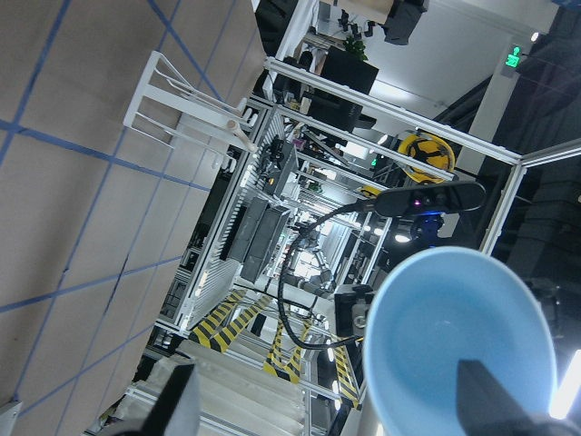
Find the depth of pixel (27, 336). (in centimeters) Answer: 66.3 cm
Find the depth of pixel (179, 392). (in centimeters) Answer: 12.4 cm
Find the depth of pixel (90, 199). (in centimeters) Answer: 68.2 cm
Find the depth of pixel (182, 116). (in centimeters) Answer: 91.2 cm
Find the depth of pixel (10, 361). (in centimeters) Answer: 64.4 cm
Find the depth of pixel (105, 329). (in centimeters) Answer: 98.5 cm
